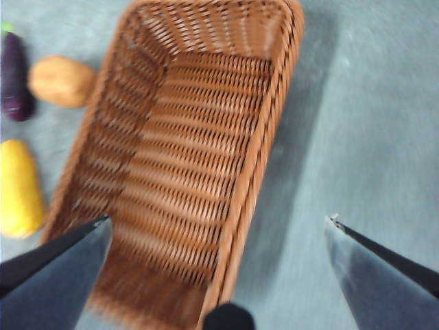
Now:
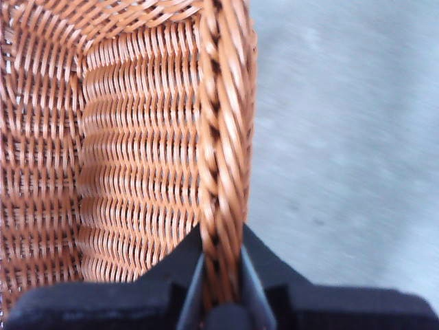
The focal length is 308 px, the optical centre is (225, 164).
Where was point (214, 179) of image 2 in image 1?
moved
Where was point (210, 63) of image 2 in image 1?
moved
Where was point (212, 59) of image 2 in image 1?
moved
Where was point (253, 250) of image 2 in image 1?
on the gripper
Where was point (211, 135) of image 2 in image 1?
moved
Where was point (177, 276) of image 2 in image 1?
on the gripper
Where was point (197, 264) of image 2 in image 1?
on the gripper
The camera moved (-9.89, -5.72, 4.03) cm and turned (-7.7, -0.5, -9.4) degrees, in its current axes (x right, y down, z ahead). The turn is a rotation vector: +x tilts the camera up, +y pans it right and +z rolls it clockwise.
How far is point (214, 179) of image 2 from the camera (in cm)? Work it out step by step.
Match in image 1: it moved, so can't triangulate
Depth by eye ≈ 9.5 cm
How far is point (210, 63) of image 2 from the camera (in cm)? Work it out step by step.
Match in image 1: it moved, so can't triangulate
Depth by eye ≈ 9.4 cm
